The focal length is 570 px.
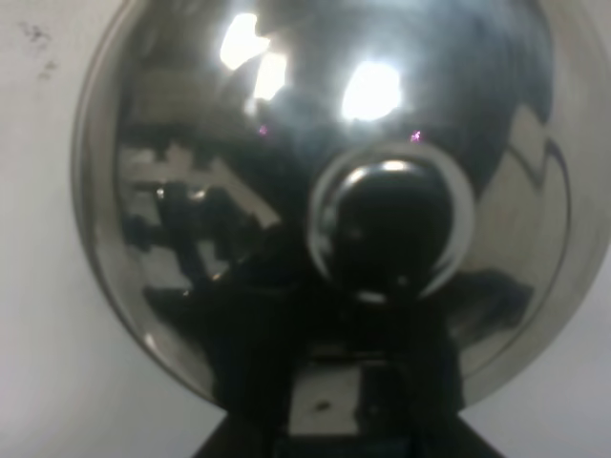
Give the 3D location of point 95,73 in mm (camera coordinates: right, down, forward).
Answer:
(-53, -40, 148)

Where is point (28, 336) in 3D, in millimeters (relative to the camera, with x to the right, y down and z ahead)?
(-72, 27, 152)

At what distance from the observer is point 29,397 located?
6.12 inches

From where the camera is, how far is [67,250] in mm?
153

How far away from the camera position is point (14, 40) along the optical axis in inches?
5.26

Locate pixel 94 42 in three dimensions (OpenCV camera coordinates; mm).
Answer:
(-53, -48, 146)

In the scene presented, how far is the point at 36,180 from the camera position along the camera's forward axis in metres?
0.144

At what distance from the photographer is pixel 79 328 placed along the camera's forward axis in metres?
0.160

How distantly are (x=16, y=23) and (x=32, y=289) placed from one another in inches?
2.56

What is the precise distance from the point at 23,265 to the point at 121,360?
4.2 centimetres

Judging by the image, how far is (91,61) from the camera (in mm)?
147

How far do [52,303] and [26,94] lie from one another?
0.177 ft

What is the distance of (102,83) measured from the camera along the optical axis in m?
0.149

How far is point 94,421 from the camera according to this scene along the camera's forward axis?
6.69 inches

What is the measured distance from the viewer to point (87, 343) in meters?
0.163

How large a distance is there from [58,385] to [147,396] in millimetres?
28

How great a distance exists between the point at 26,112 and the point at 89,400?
0.082m
